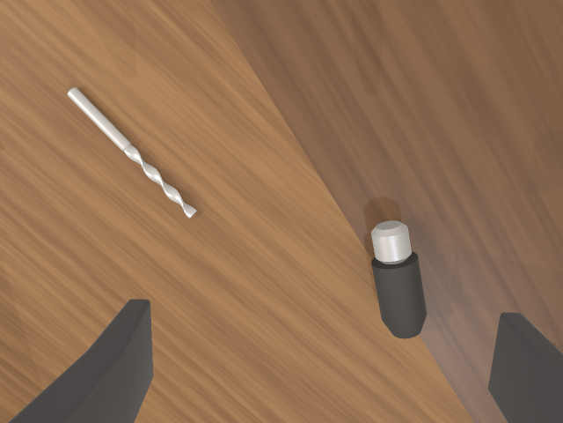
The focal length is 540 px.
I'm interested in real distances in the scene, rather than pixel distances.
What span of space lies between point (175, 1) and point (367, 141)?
0.086 m

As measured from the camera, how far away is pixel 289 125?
20.5cm

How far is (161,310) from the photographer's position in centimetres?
23.0

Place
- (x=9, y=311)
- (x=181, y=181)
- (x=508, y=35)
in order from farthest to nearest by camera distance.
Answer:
(x=9, y=311) → (x=181, y=181) → (x=508, y=35)

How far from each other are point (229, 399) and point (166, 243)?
77 millimetres

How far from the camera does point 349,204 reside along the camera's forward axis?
0.696 ft

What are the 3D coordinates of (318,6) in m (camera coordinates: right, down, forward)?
(0.013, -0.073, 0.192)

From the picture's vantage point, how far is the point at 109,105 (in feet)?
0.679

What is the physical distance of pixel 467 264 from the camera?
0.216m

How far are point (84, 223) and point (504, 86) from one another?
0.170m

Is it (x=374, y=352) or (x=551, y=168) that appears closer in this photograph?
(x=551, y=168)

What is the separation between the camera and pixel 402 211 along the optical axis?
212mm

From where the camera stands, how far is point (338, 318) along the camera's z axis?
0.743ft

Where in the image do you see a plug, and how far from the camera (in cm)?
[398, 280], 20.1 cm

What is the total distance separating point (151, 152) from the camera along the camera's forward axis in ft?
0.693

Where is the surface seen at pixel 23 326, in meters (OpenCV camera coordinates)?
(-0.113, 0.050, 0.236)

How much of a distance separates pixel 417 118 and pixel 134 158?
0.356 ft
